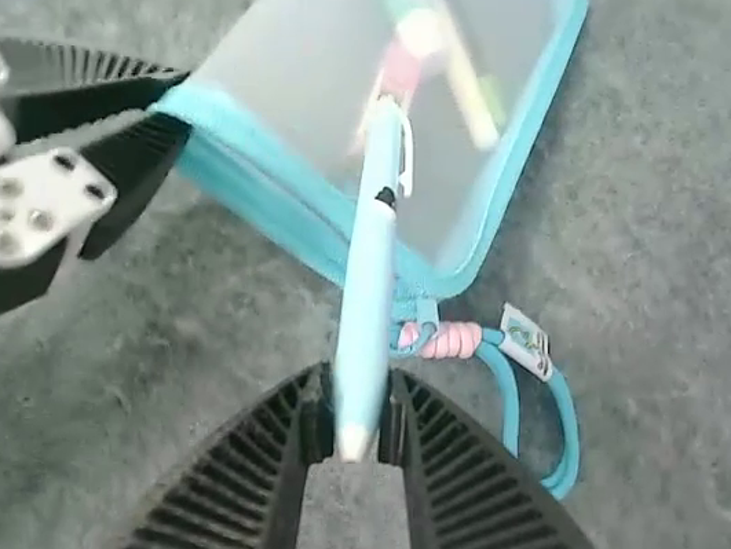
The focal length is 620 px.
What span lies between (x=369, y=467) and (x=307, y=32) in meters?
0.197

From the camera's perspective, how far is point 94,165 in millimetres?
194

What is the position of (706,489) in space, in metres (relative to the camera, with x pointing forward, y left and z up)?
(0.273, -0.155, -0.098)

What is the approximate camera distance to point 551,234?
11.51 inches

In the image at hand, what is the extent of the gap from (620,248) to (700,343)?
0.058m

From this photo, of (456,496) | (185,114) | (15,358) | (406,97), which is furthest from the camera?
(406,97)

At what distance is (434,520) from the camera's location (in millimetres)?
91

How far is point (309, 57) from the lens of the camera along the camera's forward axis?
0.939ft

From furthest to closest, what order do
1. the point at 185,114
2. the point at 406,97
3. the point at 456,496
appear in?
the point at 406,97 > the point at 185,114 > the point at 456,496

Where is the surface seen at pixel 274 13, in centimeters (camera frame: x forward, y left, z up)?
(28.7, 4.1, 11.8)

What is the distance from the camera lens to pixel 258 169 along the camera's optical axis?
0.237m

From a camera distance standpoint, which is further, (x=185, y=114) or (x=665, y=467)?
(x=665, y=467)

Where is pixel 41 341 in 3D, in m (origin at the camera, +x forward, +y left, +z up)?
(0.264, 0.133, -0.028)

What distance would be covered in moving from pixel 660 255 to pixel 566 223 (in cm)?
4.9

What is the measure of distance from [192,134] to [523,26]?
19.2 centimetres

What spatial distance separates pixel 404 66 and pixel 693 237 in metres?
0.165

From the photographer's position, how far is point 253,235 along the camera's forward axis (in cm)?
27.9

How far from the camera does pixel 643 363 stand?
0.282 metres

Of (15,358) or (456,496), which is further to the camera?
(15,358)

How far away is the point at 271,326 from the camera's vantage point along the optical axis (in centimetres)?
27.2

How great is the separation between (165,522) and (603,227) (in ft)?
0.847

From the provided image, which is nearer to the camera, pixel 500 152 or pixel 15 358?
pixel 15 358

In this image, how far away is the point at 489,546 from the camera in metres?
0.085
